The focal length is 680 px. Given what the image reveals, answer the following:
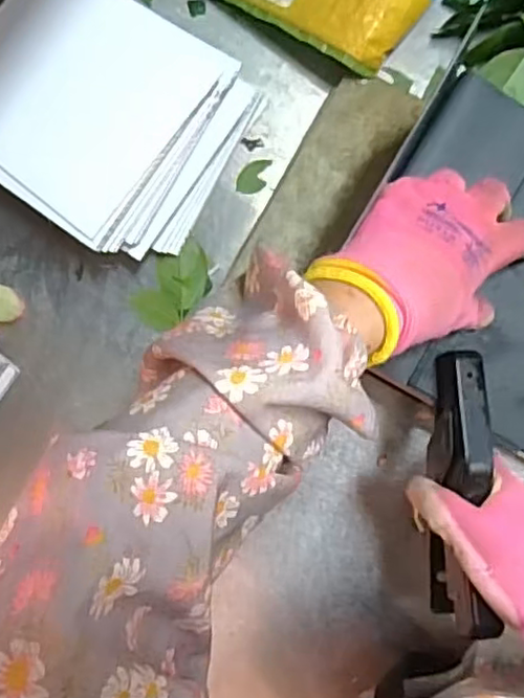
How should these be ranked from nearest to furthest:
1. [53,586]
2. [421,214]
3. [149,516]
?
[53,586] < [149,516] < [421,214]

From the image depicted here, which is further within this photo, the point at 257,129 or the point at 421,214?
the point at 257,129

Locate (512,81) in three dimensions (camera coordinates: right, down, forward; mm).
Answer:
(169, -181, 465)

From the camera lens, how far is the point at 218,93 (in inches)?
20.30

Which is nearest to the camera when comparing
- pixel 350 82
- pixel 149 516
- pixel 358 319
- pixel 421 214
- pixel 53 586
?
pixel 53 586

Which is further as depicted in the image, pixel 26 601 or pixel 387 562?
pixel 387 562

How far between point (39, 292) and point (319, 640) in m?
0.383

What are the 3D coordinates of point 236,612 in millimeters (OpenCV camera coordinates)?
(-22, 222, 567)

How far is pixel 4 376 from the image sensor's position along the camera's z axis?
1.885 ft

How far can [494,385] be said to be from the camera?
1.474 ft

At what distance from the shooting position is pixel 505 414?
0.447 metres

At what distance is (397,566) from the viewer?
561 millimetres

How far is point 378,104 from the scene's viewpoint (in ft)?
1.799

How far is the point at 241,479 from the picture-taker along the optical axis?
27.1 centimetres

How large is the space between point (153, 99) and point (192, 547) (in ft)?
1.393

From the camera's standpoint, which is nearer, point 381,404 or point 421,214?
point 421,214

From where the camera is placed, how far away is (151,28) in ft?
1.784

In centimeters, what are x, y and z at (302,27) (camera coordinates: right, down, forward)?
(3.1, -25.5, 54.1)

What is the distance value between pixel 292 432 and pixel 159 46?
0.392 m

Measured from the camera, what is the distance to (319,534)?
1.857 feet

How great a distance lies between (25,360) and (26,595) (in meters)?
0.401

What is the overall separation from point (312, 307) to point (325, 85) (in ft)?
1.154

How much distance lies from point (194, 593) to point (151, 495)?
0.132ft
